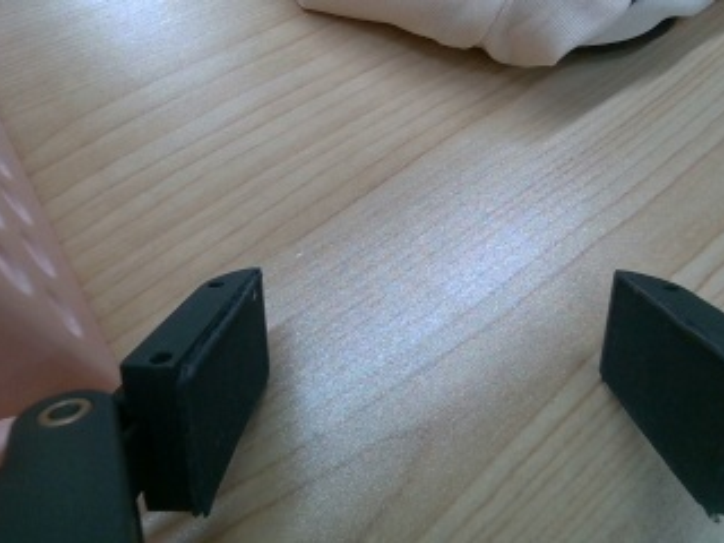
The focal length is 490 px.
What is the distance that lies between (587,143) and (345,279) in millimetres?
77

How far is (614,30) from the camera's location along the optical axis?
0.430 feet

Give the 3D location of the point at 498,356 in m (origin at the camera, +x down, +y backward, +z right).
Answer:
(0.018, -0.102, 0.029)

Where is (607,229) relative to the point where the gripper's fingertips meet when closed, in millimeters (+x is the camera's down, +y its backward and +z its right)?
(-17, -5, 43)

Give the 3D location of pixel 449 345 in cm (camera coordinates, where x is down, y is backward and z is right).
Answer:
(1.6, -10.4, 1.9)

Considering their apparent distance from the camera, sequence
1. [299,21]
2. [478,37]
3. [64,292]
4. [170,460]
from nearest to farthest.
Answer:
1. [170,460]
2. [64,292]
3. [478,37]
4. [299,21]

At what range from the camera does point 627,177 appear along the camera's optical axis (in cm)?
12.4

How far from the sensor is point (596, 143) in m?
0.131

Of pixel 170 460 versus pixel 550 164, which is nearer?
pixel 170 460

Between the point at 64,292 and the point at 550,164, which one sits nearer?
the point at 64,292

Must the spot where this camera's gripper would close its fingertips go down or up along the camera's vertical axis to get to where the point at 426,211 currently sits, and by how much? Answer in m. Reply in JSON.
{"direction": "up", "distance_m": 0.021}

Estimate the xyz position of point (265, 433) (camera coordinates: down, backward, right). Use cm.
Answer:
(3.2, -9.7, -1.9)

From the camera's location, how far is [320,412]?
9.8 cm

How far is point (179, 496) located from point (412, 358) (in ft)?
0.171

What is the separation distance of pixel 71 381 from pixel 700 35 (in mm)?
196

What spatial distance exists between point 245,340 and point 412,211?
0.193ft

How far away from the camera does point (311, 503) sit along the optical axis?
90mm

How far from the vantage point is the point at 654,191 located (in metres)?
0.122

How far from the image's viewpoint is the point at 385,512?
8.9cm

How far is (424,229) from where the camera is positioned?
0.392 ft

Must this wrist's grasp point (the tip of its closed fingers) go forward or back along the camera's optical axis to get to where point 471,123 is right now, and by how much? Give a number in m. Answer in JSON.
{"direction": "forward", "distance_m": 0.025}

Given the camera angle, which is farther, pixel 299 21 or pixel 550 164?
pixel 299 21

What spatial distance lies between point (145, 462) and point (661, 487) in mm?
88

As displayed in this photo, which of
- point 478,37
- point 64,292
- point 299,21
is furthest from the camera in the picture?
point 299,21

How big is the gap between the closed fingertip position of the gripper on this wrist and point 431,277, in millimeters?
5

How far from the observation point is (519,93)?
0.466 feet

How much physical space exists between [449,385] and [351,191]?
5.5cm
